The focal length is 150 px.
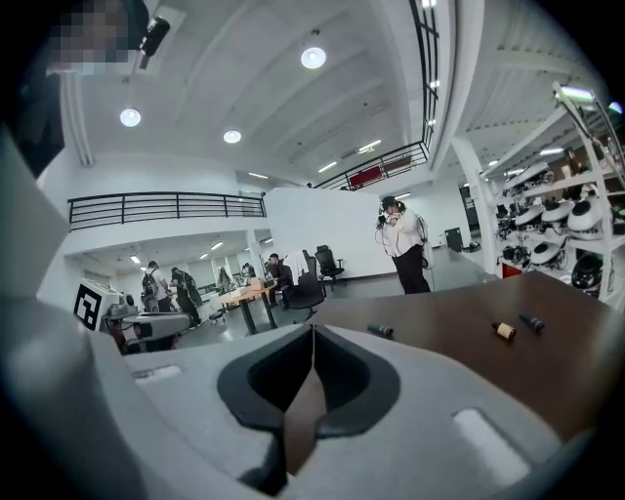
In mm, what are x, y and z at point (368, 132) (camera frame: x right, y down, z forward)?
(2484, -5413, 5384)

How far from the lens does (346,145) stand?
20.258ft

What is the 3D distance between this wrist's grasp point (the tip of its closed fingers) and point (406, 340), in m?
0.46

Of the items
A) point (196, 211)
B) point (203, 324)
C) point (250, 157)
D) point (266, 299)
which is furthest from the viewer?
point (250, 157)

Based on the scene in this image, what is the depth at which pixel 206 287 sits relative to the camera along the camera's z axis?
5042 millimetres

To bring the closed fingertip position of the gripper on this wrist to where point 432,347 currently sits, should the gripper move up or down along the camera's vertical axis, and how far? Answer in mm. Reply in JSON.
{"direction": "down", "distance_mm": 214}

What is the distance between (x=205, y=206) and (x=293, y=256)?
11.407 ft

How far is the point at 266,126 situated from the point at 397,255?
5.88 meters

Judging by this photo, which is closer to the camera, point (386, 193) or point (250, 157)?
point (386, 193)

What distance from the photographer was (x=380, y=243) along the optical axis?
3303 millimetres

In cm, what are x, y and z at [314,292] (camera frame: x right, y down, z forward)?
(1.6, 63.8, 223.3)

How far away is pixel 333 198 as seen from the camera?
3798mm

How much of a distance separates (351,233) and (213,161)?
519.8 centimetres

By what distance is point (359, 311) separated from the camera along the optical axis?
2.207 ft

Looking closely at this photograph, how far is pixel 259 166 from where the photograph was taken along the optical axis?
5.50 metres

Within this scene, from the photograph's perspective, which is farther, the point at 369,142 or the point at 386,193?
the point at 369,142

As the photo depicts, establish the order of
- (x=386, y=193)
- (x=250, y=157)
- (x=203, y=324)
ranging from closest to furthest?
(x=203, y=324) → (x=386, y=193) → (x=250, y=157)

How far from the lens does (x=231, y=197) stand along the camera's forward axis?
4508 millimetres

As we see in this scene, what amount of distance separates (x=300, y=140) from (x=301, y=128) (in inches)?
25.98

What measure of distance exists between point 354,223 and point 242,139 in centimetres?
516.4

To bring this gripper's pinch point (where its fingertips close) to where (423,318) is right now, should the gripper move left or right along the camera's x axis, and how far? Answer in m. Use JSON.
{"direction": "right", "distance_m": 0.409}

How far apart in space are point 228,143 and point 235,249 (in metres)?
4.14

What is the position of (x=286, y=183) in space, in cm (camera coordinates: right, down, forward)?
(-138.7, -347.6, 702.6)

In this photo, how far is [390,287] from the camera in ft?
8.84

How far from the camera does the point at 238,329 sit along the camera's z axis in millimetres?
2491

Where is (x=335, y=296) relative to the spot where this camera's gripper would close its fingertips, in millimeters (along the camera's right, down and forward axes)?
(471, 918, 2972)

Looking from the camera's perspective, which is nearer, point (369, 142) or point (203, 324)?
point (203, 324)
